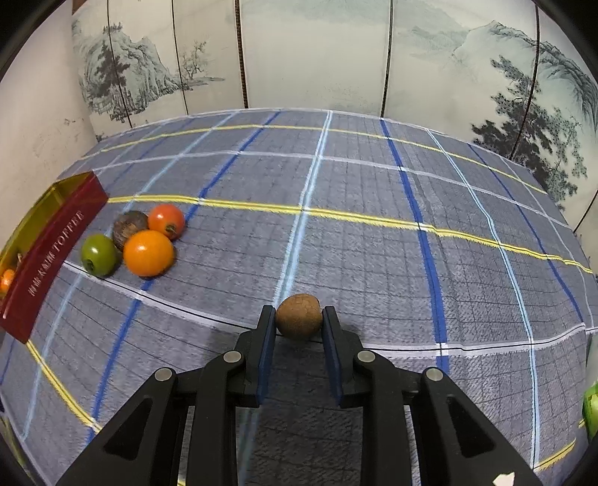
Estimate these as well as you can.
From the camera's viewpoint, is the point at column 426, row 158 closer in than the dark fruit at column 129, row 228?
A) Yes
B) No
B)
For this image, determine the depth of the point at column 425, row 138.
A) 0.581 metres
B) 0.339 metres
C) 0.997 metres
B)
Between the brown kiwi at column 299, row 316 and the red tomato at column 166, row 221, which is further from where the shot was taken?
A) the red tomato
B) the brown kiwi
A)
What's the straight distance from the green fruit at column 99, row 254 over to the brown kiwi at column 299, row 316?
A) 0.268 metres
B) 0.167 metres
B)
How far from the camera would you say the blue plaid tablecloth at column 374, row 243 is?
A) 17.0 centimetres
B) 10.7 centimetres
A)
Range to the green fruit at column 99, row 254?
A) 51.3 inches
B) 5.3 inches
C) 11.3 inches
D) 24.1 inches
B)
